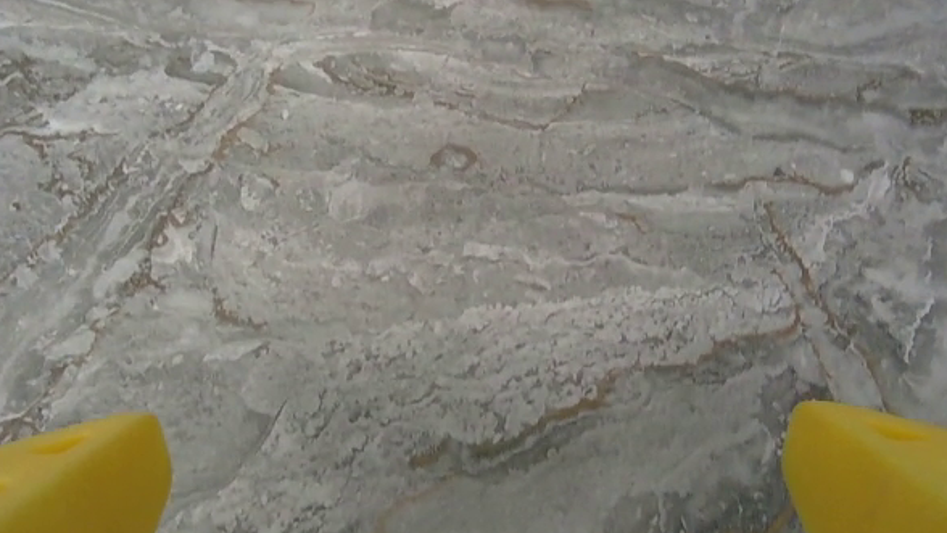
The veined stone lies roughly 11.6 cm from the fingertips.
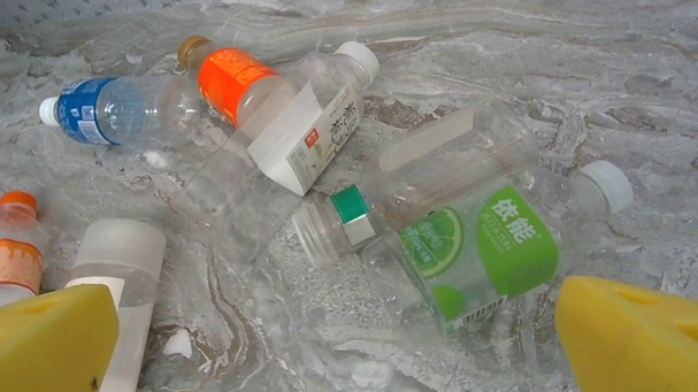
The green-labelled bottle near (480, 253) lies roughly 16.9 cm from the fingertips.
